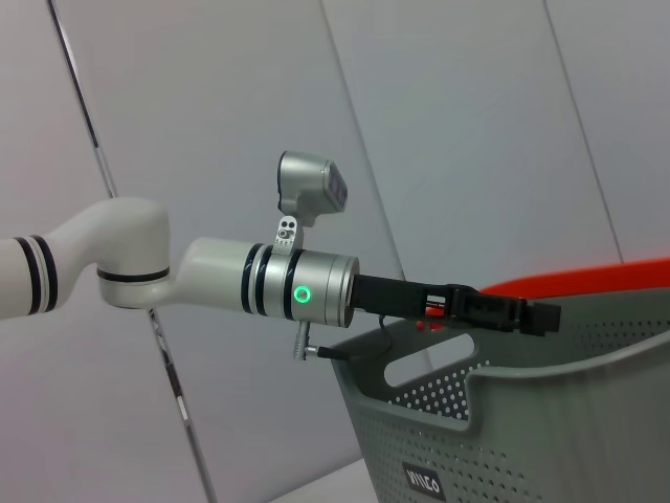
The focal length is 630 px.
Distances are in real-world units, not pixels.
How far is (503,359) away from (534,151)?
0.226 m

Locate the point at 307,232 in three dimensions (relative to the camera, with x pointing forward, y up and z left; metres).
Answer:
(0.933, 0.031, 0.051)

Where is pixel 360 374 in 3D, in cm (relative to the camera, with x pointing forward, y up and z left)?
(64.1, -12.3, -1.9)

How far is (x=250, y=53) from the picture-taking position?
929 millimetres

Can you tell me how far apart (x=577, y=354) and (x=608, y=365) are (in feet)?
1.178

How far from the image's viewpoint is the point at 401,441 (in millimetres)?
488

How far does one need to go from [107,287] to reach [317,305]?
0.172m

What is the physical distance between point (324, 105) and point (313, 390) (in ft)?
1.391

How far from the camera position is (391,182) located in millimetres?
930

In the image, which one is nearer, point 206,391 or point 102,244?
point 102,244

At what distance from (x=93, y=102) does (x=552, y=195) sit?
0.597 m

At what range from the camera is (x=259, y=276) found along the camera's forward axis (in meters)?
0.505

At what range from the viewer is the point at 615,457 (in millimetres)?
314

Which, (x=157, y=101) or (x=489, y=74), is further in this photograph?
(x=157, y=101)

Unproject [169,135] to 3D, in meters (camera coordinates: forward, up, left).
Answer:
(0.879, 0.162, 0.238)

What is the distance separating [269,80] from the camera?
0.935 m

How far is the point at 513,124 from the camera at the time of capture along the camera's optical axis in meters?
0.682

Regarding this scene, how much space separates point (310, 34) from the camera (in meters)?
0.961

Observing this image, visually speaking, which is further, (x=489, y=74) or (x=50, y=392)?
(x=50, y=392)

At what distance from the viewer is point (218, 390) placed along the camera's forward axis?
870 mm

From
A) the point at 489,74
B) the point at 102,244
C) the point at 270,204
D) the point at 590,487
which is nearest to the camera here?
the point at 590,487

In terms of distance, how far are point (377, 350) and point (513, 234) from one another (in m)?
0.215

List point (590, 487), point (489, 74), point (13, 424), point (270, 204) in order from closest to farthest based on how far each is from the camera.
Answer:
point (590, 487), point (489, 74), point (13, 424), point (270, 204)
